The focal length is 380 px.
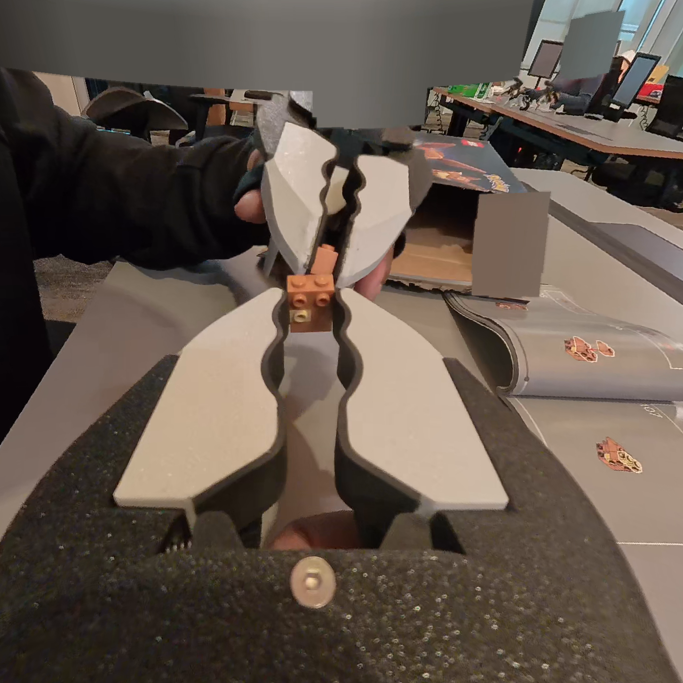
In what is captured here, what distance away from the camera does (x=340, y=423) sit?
7.9cm

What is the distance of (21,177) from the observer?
0.878 feet

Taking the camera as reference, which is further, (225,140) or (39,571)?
(225,140)

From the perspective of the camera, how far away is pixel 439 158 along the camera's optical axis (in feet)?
1.538

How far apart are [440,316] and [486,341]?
42 millimetres

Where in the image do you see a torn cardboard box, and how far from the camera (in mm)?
(447, 241), 461 mm

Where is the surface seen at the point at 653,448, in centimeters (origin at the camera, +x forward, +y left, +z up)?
(25.1, -18.8, -6.4)

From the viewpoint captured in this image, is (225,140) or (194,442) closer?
(194,442)

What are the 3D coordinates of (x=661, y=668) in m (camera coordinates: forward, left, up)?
(0.052, -0.039, -0.040)

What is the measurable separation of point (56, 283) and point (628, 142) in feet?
9.811

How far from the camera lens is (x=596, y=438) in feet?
0.817

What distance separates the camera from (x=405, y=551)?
0.194 ft

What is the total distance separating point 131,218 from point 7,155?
0.087m

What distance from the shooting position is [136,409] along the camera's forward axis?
0.252ft

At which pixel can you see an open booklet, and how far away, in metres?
[593,362], 0.263 metres

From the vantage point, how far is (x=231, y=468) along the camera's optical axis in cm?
6.8

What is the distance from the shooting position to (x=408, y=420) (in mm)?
81

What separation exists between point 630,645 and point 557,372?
0.230 meters

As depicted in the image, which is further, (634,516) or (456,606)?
(634,516)
